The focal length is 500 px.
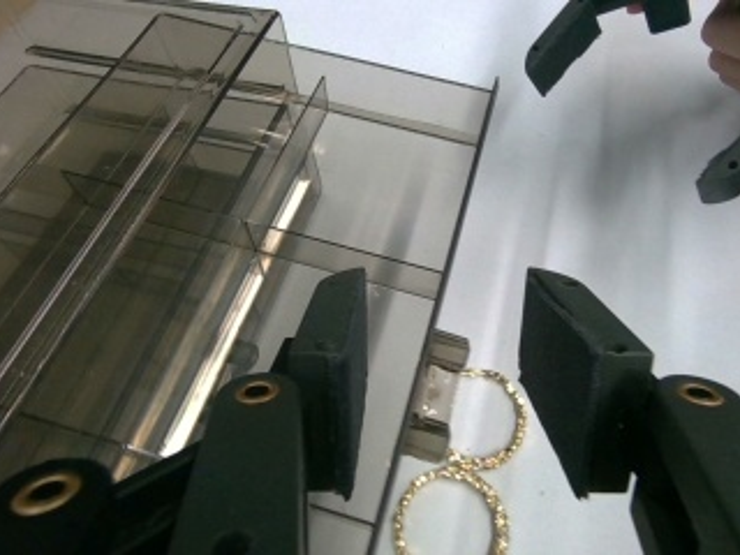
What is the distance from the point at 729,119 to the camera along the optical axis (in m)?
0.288

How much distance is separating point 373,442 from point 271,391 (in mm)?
149

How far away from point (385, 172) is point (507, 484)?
0.174 m

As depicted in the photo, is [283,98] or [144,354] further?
[283,98]

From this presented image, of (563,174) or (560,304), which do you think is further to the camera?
(563,174)

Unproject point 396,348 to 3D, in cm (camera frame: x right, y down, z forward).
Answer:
(1.3, 3.2, 23.1)

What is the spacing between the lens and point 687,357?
21.7 centimetres

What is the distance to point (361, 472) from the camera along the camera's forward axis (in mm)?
205

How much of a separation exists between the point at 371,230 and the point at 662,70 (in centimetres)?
22.3

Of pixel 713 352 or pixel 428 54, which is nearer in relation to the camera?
pixel 713 352

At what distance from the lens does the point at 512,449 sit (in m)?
0.203

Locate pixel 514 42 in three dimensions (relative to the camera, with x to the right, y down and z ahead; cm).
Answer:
(9.8, -15.9, 33.4)

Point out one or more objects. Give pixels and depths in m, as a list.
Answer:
- earrings (468,461): 0.202 m
- drawer (391,324): 0.237 m

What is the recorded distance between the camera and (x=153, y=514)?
63 millimetres

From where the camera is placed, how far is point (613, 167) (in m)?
0.275

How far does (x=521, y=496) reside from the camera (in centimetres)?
19.5

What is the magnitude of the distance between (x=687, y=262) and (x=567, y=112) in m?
0.117

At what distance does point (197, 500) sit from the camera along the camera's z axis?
5.3 cm
